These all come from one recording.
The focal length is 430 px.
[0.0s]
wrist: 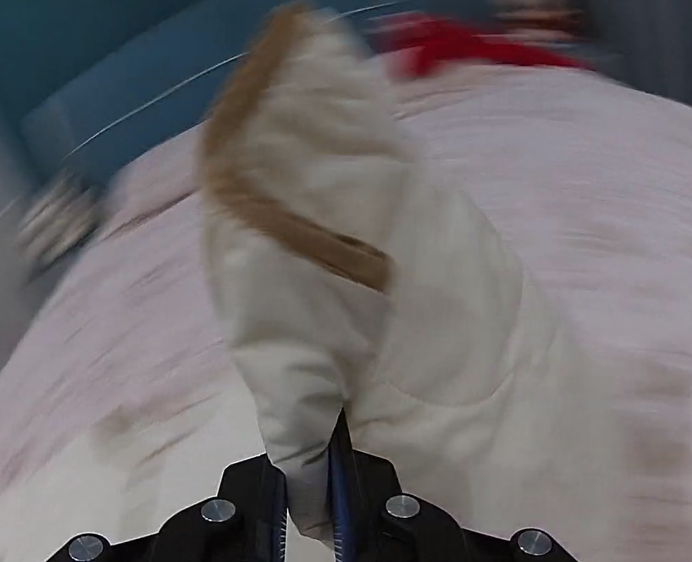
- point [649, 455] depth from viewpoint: 241 mm
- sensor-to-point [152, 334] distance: 646 mm
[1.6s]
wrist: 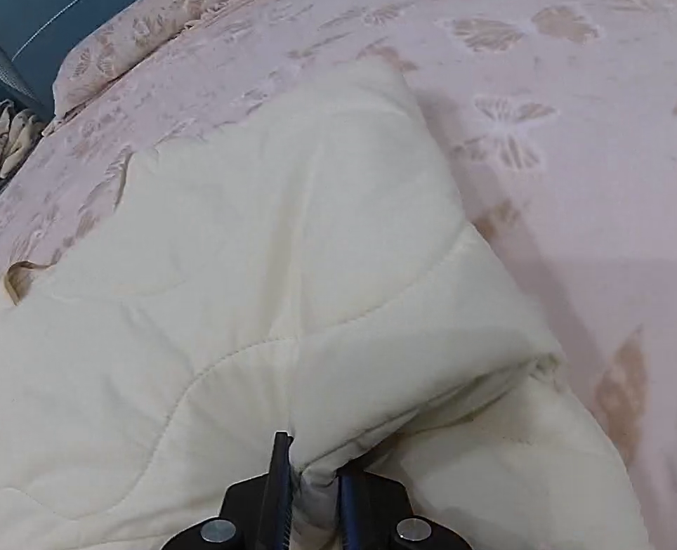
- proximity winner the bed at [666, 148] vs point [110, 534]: point [110, 534]
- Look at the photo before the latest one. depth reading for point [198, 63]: 1428 mm
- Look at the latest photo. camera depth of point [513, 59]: 245 mm
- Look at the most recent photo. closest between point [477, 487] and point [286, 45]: point [477, 487]
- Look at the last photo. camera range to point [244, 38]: 580 mm
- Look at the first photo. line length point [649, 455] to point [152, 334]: 680 mm
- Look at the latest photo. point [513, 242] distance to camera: 154 mm
